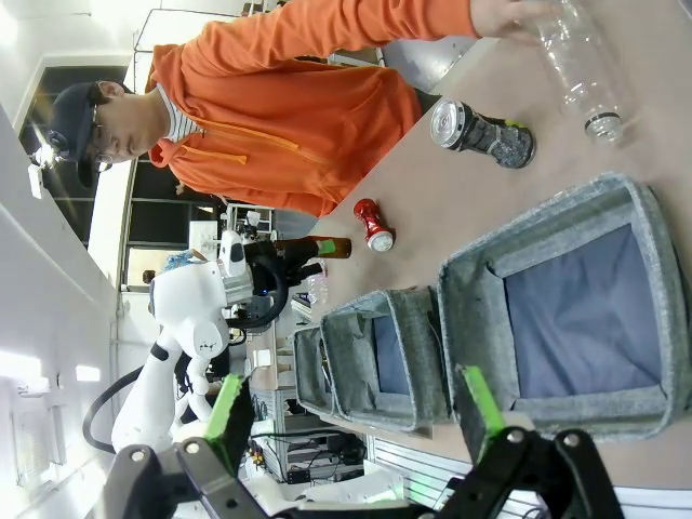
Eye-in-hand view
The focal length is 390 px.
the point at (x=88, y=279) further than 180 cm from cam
Yes.
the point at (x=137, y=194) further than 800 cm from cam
No.
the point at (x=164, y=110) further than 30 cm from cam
Yes.
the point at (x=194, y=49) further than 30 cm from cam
Yes.
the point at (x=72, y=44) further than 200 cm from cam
Yes.
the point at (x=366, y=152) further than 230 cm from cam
No.
